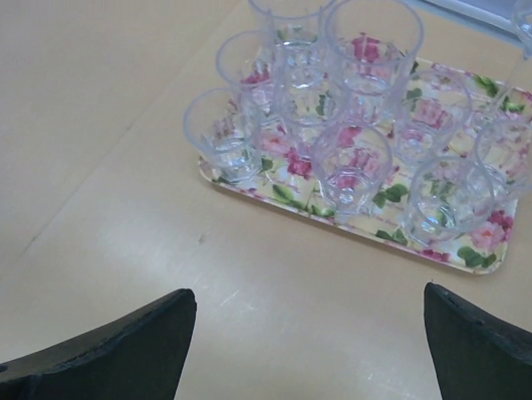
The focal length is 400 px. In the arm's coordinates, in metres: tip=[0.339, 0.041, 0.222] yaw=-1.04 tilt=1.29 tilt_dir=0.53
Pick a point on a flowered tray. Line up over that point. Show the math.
Flowered tray: at (285, 185)
Where the gripper would land: (314, 362)
Offset right in the picture ≈ -0.028 m
Offset up in the picture ≈ 0.163 m
Picture right, in the arm's axes = (cos(yaw), sin(yaw)) = (cos(-1.04), sin(-1.04)) = (0.506, -0.862)
Picture up, in the arm's axes = (-sin(yaw), cos(yaw)) = (0.862, 0.506)
Move = offset right × picture right + offset up × picture up = -0.028 × (0.506, -0.862) + 0.163 × (0.862, 0.506) = (0.126, 0.107) m
Goal = tip + move = (0.339, 0.041) + (0.126, 0.107) = (0.465, 0.148) m
Distance to move = √(0.126² + 0.107²) = 0.165 m
Lined up to begin with (within 0.02 m)? 0.165 ≥ 0.02, so no
